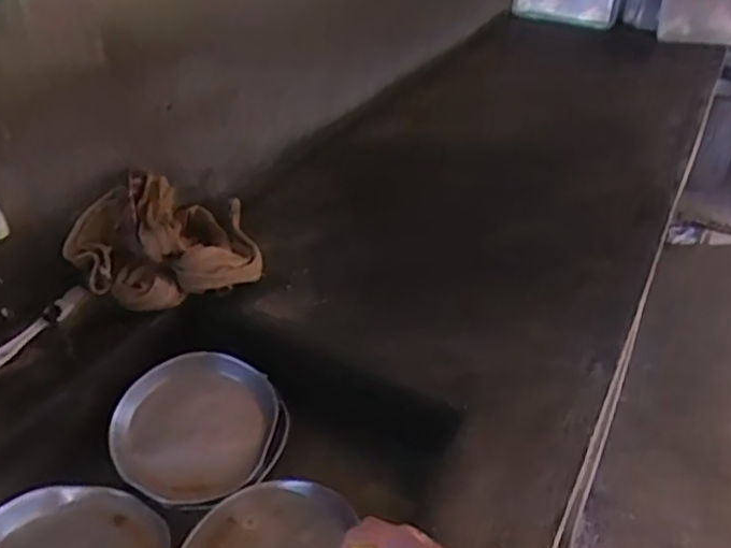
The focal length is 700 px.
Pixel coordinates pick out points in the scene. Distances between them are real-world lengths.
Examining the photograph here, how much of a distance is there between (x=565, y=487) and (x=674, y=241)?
211.8 cm

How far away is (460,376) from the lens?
85.8 cm

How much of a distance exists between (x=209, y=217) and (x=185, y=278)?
0.133m

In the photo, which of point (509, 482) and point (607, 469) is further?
point (607, 469)

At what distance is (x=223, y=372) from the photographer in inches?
36.73

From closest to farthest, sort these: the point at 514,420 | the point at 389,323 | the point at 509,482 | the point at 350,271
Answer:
the point at 509,482
the point at 514,420
the point at 389,323
the point at 350,271

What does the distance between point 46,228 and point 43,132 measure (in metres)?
0.130

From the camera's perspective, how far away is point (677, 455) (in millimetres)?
1731

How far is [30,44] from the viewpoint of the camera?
32.25 inches

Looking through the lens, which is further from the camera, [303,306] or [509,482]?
[303,306]

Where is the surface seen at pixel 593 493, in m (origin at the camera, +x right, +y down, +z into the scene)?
(0.530, 0.510, 1.603)

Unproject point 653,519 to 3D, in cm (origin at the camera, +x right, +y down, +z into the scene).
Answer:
(65.6, 56.1, 157.2)

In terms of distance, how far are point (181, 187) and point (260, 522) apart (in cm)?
57.0

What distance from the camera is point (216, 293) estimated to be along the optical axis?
960 mm

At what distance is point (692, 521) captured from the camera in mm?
1565

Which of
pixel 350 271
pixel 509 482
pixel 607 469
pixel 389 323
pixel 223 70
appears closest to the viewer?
pixel 509 482

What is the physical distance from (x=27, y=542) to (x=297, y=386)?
34.2cm

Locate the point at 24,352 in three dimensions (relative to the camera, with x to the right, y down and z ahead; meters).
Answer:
(-0.412, 0.095, 0.858)

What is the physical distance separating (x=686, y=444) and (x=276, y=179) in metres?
1.251

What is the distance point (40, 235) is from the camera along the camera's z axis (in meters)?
0.920

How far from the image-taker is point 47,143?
34.62 inches

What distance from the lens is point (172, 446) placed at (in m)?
0.871

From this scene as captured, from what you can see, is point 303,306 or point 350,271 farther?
point 350,271
